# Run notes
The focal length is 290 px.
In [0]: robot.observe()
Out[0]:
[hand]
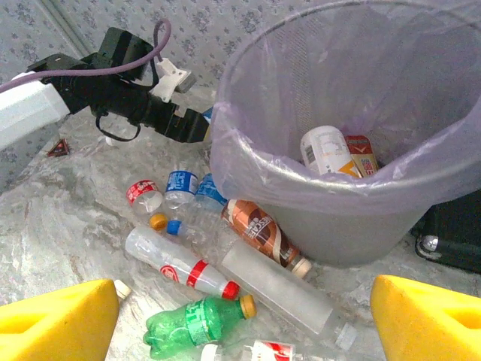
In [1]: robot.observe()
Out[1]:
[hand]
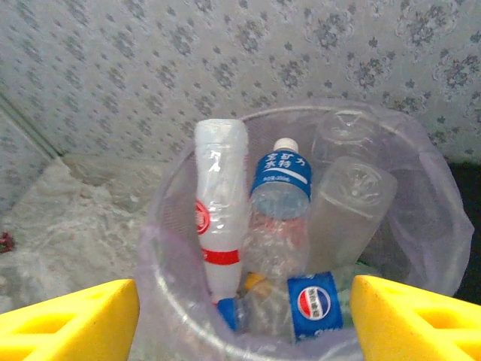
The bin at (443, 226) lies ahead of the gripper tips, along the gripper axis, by 11.0 cm.
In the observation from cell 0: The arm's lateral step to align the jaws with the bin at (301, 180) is 4.4 cm to the right.
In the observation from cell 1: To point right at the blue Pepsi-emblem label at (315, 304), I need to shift 6.2 cm to the right and 12.9 cm down.
